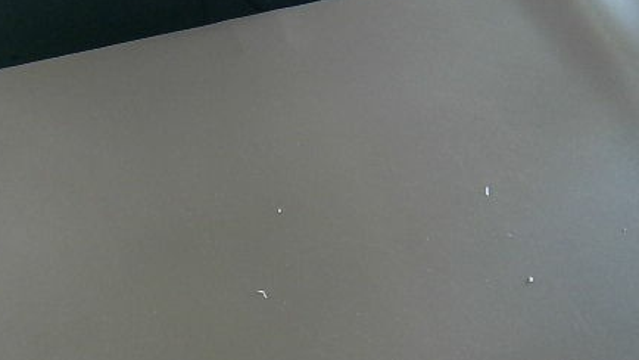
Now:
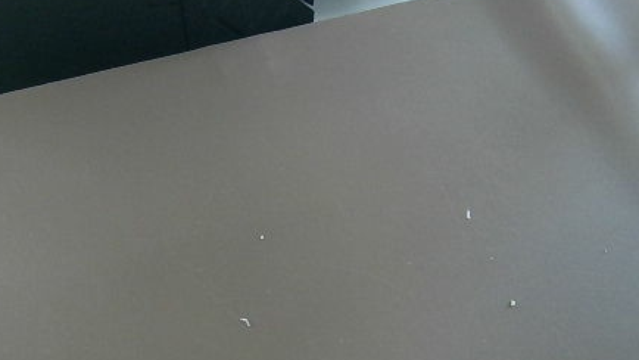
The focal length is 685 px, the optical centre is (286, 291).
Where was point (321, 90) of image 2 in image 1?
[340, 65]
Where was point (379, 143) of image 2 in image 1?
[397, 119]
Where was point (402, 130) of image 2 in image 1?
[421, 106]
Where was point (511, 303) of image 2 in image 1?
[529, 279]
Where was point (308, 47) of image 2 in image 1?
[327, 23]
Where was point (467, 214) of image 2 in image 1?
[486, 191]
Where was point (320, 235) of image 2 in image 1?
[337, 209]
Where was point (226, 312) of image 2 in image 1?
[242, 283]
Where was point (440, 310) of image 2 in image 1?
[458, 285]
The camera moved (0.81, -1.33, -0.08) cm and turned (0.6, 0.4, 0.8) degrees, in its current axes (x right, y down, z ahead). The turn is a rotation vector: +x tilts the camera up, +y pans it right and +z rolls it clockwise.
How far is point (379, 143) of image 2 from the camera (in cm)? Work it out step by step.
Same point in image 1: (397, 119)
Lens distortion: small
With the camera's turn undone = (397, 119) rotated by (-0.6, -0.4, -0.8) degrees = (389, 125)
Parallax in y = 125 - 143 = -18 px
Pixels from centre = 125 - 291 = -166 px
Depth = (focal length × move down - pixels from centre × move ahead) / parallax = (685 × (-1.33) - (-166) × (-0.08)) / (-18) = (-911.05 - 13.28) / (-18) = -924.33 / (-18) = 51.4 cm
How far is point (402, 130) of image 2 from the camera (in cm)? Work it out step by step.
Same point in image 1: (421, 106)
Lens distortion: small
With the camera's turn undone = (421, 106) rotated by (-0.6, -0.4, -0.8) degrees = (413, 112)
Parallax in y = 112 - 130 = -18 px
Pixels from centre = 112 - 291 = -179 px
Depth = (focal length × move down - pixels from centre × move ahead) / parallax = (685 × (-1.33) - (-179) × (-0.08)) / (-18) = (-911.05 - 14.32) / (-18) = -925.37 / (-18) = 51.4 cm
